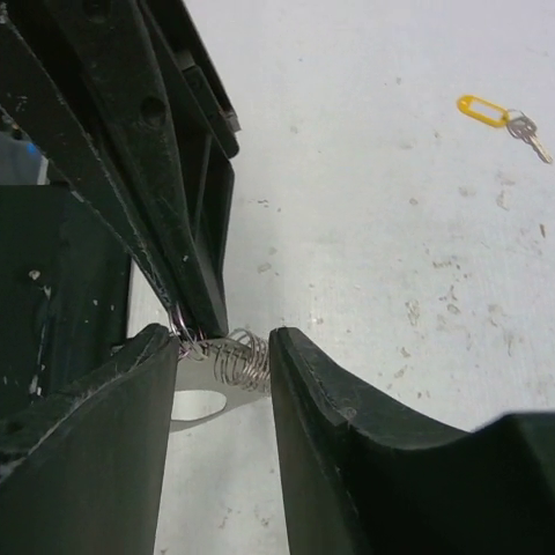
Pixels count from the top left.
If the picture stays fixed, which way must the frame move to put the yellow tag at pixel [474, 106] in the centre, left or right?
Right
As the wrist camera sees it, which direction, left or right, takes the gripper away from contact with the silver key at pixel [522, 127]?
Left
